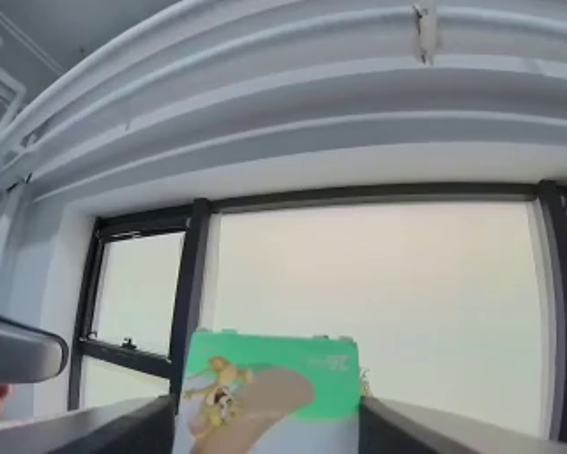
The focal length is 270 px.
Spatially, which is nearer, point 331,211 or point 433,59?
point 433,59

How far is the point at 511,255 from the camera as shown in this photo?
963 mm

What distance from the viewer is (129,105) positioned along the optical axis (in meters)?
1.031

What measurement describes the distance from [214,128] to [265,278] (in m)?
0.762

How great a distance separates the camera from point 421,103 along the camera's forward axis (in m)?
0.964

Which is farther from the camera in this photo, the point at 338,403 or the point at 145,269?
the point at 145,269

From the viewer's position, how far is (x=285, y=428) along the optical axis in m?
0.078

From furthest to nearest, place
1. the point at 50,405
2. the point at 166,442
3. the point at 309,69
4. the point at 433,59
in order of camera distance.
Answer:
the point at 50,405, the point at 309,69, the point at 433,59, the point at 166,442

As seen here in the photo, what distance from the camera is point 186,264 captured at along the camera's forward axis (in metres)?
1.309

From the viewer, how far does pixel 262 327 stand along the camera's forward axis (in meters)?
1.175

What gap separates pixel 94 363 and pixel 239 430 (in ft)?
6.274

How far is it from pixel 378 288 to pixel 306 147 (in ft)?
2.144

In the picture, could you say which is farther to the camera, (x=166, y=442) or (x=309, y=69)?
(x=309, y=69)

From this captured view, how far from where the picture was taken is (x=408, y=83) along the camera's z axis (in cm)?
94.8

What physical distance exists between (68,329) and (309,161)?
1.790 meters

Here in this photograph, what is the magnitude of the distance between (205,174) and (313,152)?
1.626 feet

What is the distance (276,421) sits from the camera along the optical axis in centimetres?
7.9

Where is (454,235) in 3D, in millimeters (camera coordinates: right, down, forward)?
(750, 20, 1072)

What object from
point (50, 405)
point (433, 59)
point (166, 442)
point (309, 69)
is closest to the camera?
point (166, 442)

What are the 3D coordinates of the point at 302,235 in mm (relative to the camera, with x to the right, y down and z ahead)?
(95, 41, 1287)

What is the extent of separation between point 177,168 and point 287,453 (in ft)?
4.296

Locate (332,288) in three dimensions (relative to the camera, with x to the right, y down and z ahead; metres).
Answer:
(0.222, 0.270, 1.147)

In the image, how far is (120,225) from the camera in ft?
5.364
